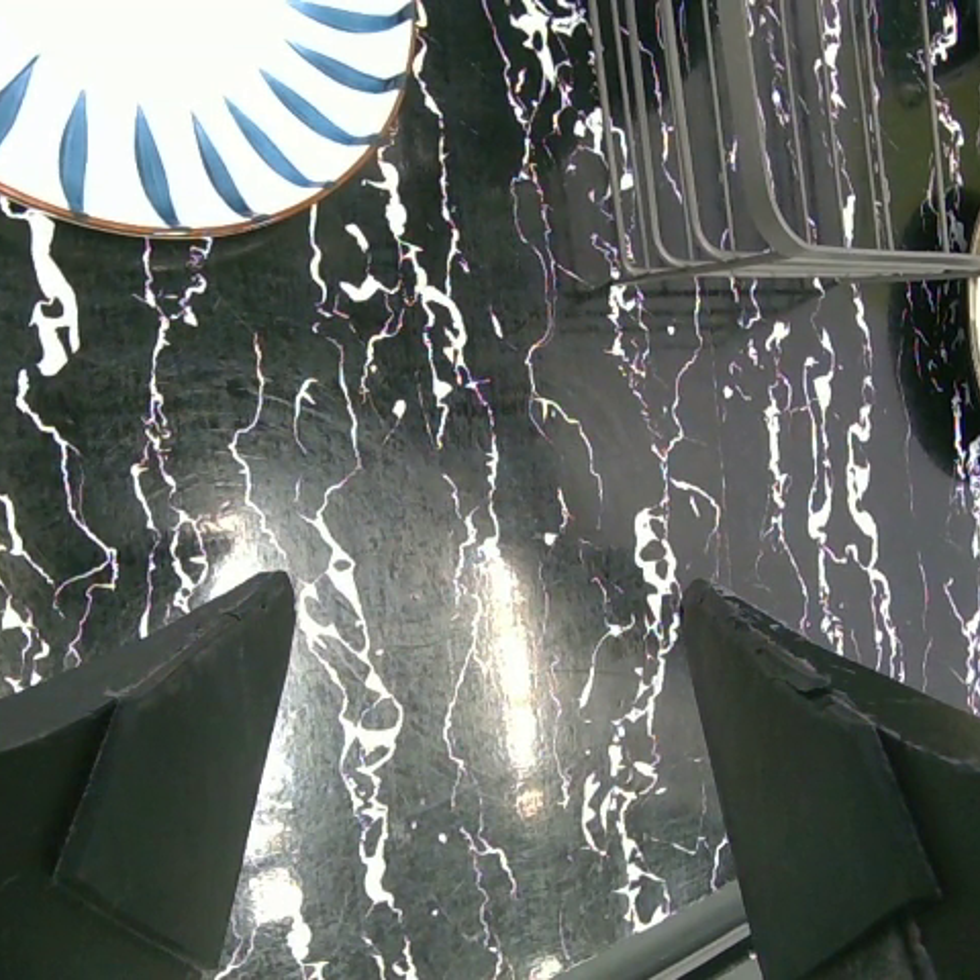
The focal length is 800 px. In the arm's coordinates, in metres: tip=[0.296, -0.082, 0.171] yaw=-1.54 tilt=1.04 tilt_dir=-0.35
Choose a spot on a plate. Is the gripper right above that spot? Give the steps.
Plate: pixel (135, 117)
Spot straight below the gripper: (254, 571)
Error right in the image ≈ -0.047 m
Error up in the image ≈ 0.150 m
Image right, in the arm's axes = (cos(yaw), sin(yaw)) = (cos(-1.54), sin(-1.54)) = (0.031, -1.000)
Image up, in the arm's axes = (-sin(yaw), cos(yaw)) = (1.000, 0.031)
Move = error right · image right + error up · image up = -0.047 · (0.031, -1.000) + 0.150 · (1.000, 0.031) = (0.149, 0.052) m
Target = tip + move = (0.296, -0.082) + (0.149, 0.052) = (0.445, -0.030) m
Distance to move = √(0.149² + 0.052²) = 0.158 m
Lined up (within 0.02 m)? 0.158 ≥ 0.02, so no
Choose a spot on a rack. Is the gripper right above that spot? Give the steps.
Rack: pixel (815, 148)
Spot straight below the gripper: (254, 571)
Error right in the image ≈ 0.313 m
Error up in the image ≈ 0.242 m
Image right, in the arm's axes = (cos(yaw), sin(yaw)) = (cos(-1.54), sin(-1.54)) = (0.031, -1.000)
Image up, in the arm's axes = (-sin(yaw), cos(yaw)) = (1.000, 0.031)
Move = error right · image right + error up · image up = 0.313 · (0.031, -1.000) + 0.242 · (1.000, 0.031) = (0.252, -0.305) m
Target = tip + move = (0.296, -0.082) + (0.252, -0.305) = (0.548, -0.387) m
Distance to move = √(0.252² + (-0.305)²) = 0.396 m
Lined up (within 0.02 m)? 0.396 ≥ 0.02, so no
